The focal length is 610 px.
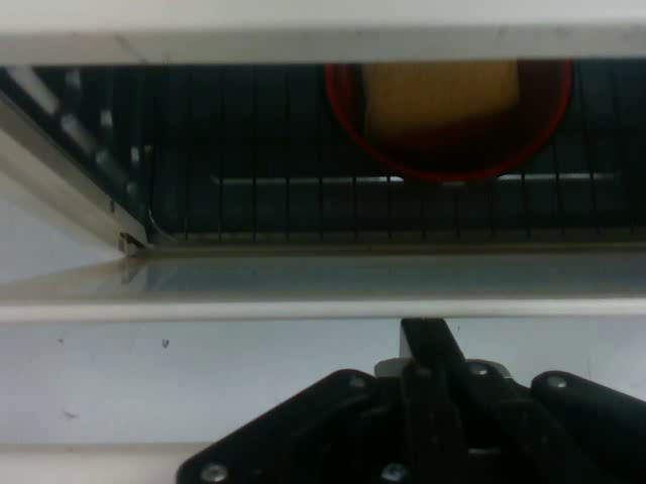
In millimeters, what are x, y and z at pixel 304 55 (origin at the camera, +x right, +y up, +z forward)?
(-5, 50, 164)

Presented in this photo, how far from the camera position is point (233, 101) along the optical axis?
438 mm

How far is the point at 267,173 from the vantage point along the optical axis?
0.431 meters

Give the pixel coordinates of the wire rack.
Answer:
(252,150)

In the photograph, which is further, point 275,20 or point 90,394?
point 90,394

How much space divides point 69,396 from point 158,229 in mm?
141

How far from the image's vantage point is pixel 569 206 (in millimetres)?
418

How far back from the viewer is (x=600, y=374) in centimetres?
43.4

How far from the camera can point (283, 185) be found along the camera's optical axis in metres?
0.429

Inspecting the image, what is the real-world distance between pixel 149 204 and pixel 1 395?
0.181m

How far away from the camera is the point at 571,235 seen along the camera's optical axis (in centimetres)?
41.5

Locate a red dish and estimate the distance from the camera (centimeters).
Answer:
[449, 121], 39.3 centimeters

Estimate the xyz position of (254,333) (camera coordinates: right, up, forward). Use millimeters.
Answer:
(-50, -67, 446)

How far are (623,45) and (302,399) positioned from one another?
0.123 meters

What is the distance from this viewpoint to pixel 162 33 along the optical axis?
15.7cm

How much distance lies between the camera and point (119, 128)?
0.353 metres

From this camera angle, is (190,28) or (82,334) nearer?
(190,28)

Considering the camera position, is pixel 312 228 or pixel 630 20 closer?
pixel 630 20

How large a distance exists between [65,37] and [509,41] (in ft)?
0.375
